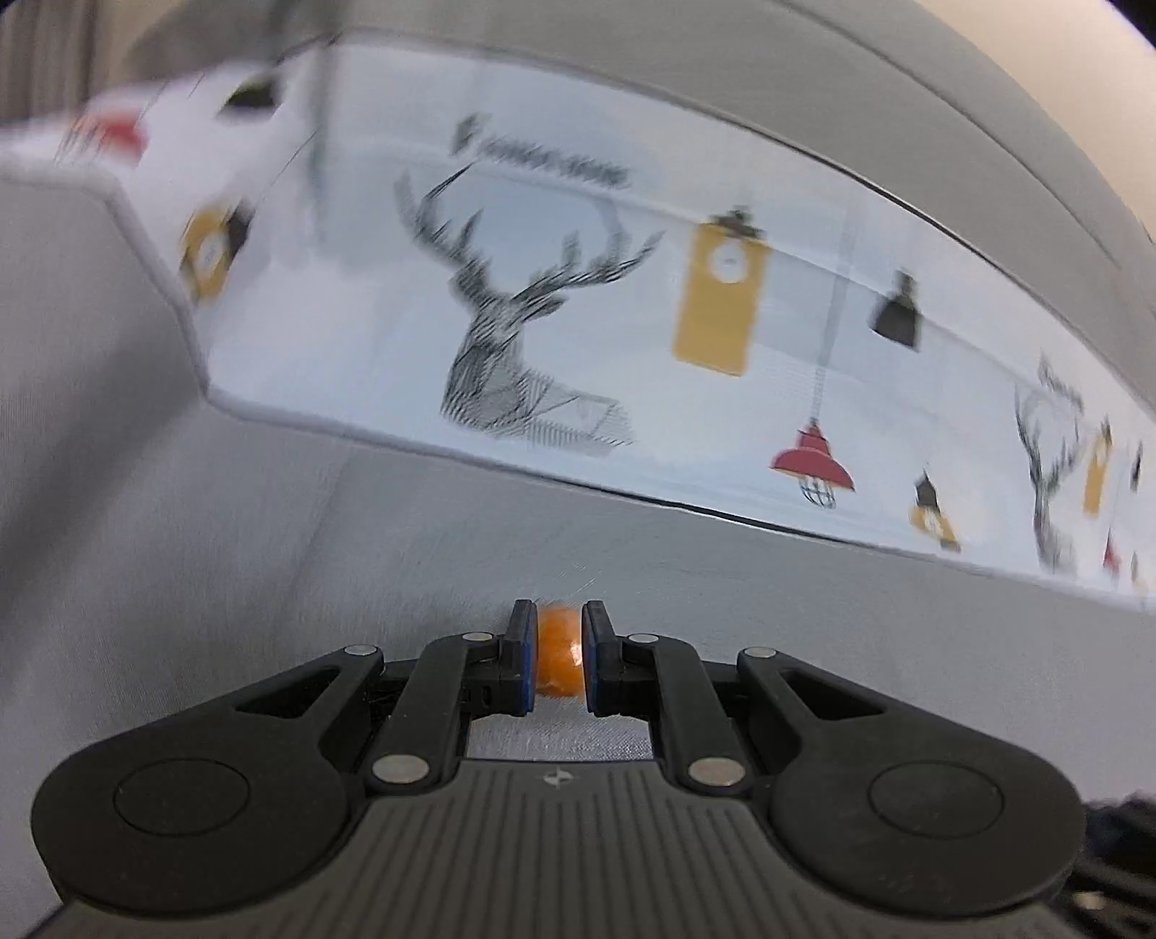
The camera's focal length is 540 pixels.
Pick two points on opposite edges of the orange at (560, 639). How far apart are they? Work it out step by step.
Real size ≈ 4.0 cm
Opposite edges: (560, 604), (560, 697)
Apparent size = 697 - 604 = 93 px
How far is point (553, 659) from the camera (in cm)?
21.2
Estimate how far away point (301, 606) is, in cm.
21.7
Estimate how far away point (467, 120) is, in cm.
31.7
